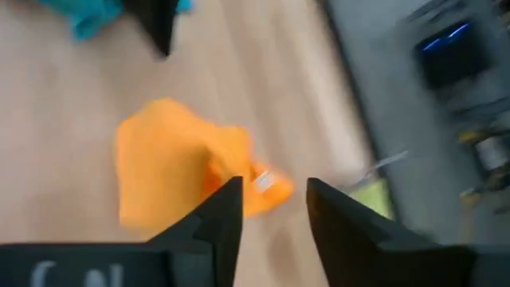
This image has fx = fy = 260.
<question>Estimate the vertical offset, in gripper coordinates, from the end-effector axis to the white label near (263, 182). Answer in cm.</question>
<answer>Shift 12.2 cm down.</answer>
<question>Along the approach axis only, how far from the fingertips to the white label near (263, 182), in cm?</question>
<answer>Around 22.5 cm to go.</answer>
